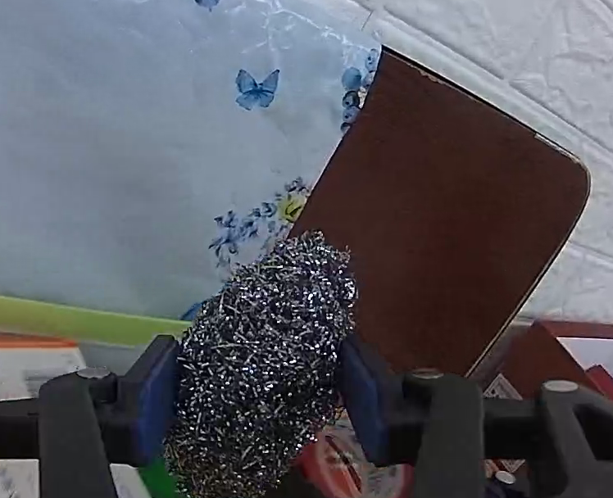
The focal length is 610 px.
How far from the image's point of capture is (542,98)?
33.9 cm

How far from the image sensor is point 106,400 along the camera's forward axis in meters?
0.100

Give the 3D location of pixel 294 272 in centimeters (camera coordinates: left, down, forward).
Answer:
(0.3, 0.6, 15.5)

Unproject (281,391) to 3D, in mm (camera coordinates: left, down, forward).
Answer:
(5, 32, 135)

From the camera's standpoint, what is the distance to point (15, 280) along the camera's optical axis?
243 millimetres

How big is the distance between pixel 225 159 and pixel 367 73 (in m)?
0.071

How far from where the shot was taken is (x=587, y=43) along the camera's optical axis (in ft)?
1.075

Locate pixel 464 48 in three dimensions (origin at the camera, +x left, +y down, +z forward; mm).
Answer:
(-83, -102, 295)

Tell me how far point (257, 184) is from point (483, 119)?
4.91 inches

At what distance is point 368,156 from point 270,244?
62 millimetres

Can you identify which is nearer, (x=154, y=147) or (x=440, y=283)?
(x=154, y=147)

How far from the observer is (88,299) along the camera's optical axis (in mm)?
265

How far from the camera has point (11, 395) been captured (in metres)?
0.214

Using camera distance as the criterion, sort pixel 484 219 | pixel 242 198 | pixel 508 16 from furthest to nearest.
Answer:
pixel 484 219, pixel 508 16, pixel 242 198

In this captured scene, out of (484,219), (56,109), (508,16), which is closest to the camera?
(56,109)

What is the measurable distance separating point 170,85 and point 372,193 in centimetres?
11.9

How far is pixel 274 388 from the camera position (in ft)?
0.443

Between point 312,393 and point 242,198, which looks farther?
point 242,198

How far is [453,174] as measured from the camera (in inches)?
12.34

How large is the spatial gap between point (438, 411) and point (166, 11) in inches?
6.77

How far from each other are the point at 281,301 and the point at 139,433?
5.8 centimetres

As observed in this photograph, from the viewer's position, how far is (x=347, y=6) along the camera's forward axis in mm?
255
